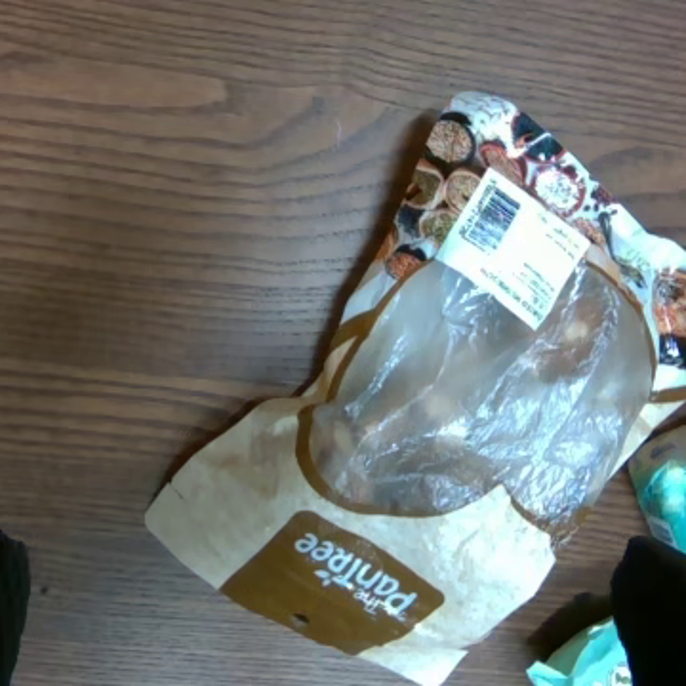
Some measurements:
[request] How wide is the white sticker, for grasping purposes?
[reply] 4.4 centimeters
